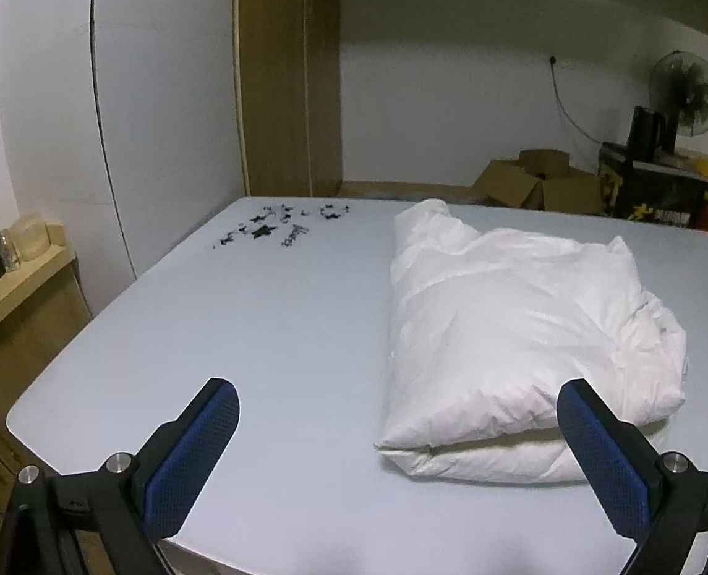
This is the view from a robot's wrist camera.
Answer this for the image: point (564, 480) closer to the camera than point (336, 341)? yes
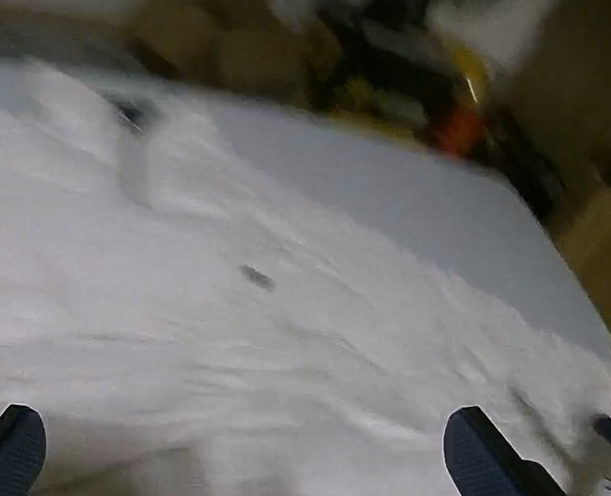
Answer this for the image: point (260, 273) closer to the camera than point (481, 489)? no
